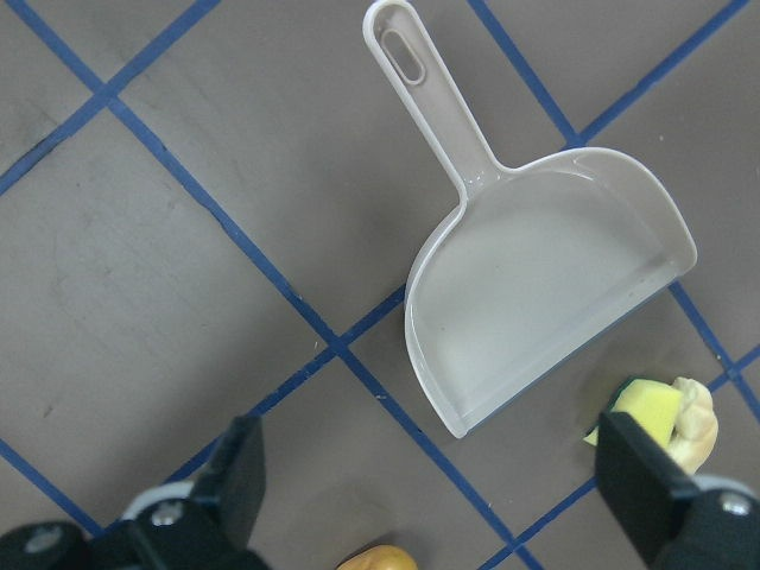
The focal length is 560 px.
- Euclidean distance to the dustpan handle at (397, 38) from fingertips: 31 cm
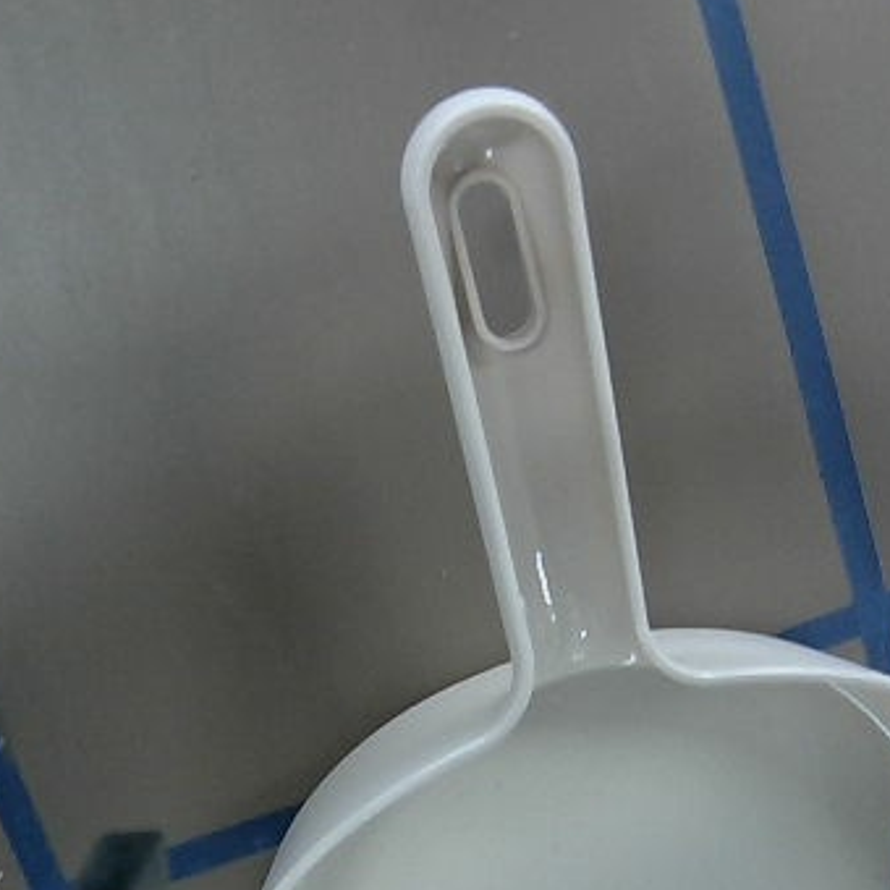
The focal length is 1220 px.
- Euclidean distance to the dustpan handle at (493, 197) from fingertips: 19 cm
